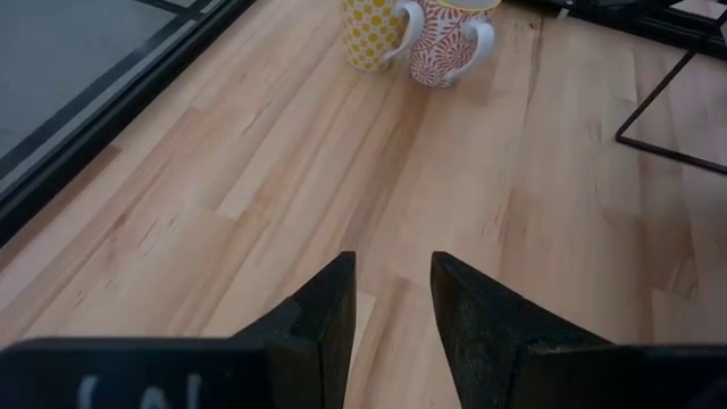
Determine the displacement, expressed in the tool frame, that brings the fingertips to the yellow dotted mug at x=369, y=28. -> Left by 8 millimeters, up by 103 millimeters and forward by 346 millimeters.
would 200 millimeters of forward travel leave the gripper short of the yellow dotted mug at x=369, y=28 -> Yep.
